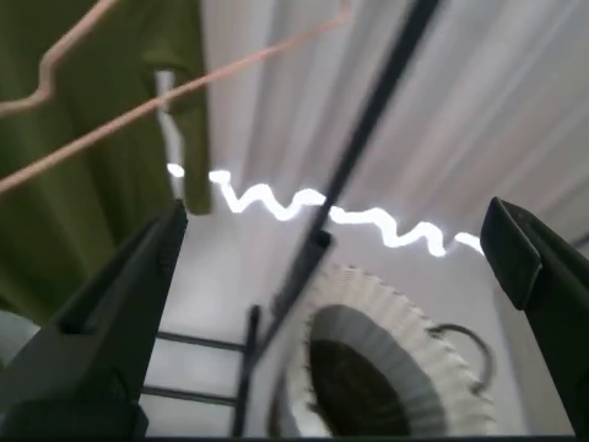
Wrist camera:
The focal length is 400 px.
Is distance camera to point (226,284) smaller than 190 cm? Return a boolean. True
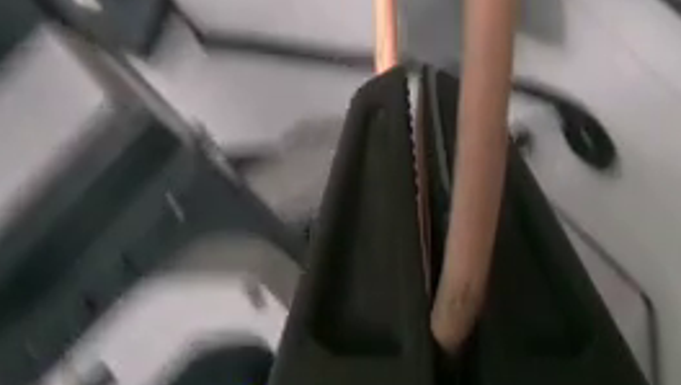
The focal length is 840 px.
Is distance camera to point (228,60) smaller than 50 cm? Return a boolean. False
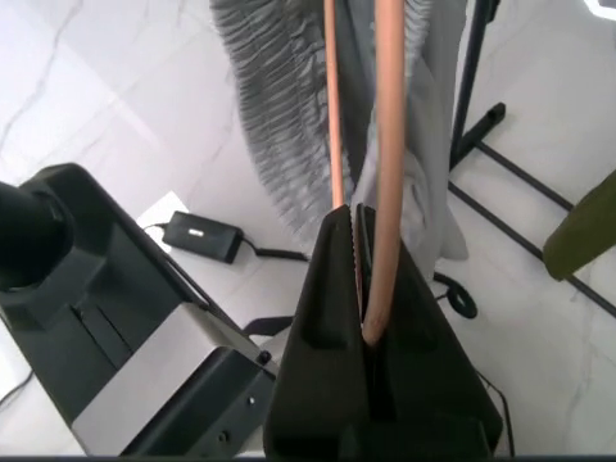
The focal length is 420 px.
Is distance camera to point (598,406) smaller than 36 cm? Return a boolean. False
